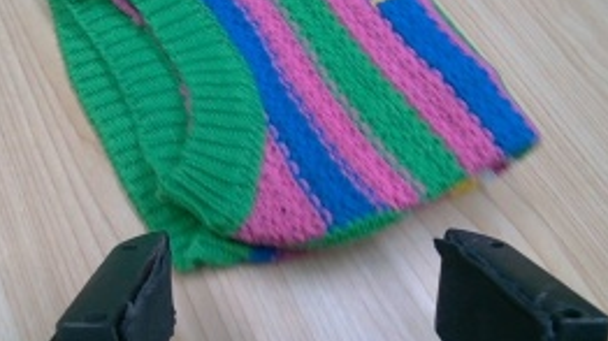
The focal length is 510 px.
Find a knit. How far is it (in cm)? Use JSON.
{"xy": [295, 103], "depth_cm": 17.7}
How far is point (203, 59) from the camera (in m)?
0.17
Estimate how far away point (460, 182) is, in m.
0.19
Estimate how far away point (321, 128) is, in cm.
17.3
